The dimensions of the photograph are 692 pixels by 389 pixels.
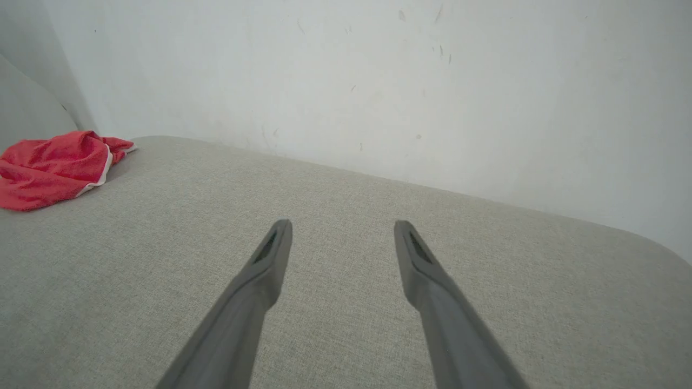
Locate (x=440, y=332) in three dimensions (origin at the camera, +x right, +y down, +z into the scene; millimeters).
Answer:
(24, 31, 69)

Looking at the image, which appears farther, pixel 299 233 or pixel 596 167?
pixel 596 167

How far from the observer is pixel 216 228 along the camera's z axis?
31.8 cm

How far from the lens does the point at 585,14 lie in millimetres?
378

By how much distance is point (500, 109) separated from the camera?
48.5 centimetres

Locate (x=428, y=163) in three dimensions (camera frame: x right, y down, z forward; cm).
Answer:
(17.9, -11.3, 58.5)

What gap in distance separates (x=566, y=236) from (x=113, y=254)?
1.841 feet

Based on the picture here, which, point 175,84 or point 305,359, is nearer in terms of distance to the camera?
point 305,359

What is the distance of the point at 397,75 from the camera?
0.51 metres

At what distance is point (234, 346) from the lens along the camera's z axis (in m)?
0.06

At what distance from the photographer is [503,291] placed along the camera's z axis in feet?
0.88

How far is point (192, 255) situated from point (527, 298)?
0.35m

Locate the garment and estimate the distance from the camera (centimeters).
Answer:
(54, 167), 36.0 centimeters

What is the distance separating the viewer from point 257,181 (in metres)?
0.42

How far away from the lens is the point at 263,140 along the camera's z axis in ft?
2.31

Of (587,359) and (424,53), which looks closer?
(587,359)

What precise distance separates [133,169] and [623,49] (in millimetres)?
813

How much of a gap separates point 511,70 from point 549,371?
1.513 feet
